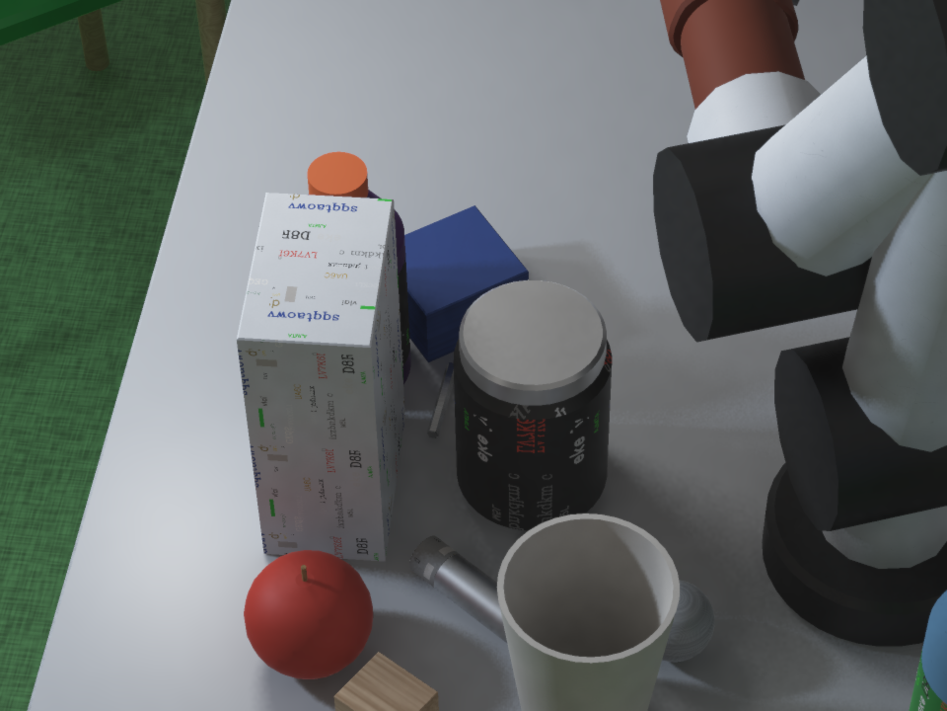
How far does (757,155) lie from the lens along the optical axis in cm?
108.6

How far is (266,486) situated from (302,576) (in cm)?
6.2

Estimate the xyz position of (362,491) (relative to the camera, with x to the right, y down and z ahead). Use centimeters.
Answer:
(-5.4, 6.7, 122.4)

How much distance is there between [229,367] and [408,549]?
0.519ft

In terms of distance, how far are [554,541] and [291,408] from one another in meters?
0.140

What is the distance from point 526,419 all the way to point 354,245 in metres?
0.118

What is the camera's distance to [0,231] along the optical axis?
107.51 inches

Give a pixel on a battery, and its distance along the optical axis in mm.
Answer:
(459, 582), 1234 mm

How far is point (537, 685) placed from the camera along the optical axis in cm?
113.3

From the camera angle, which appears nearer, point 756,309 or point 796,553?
point 756,309

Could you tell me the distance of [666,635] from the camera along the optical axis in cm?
111.7

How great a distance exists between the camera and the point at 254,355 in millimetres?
1153

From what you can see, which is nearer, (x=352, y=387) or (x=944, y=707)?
(x=944, y=707)

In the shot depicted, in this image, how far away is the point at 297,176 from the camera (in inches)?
57.07

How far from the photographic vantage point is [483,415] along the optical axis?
1215mm

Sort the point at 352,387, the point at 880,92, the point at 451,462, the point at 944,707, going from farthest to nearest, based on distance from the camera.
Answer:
the point at 451,462, the point at 352,387, the point at 944,707, the point at 880,92

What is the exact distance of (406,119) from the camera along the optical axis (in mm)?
1479

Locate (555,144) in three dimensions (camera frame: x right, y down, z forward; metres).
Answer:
(0.048, -0.124, 1.464)
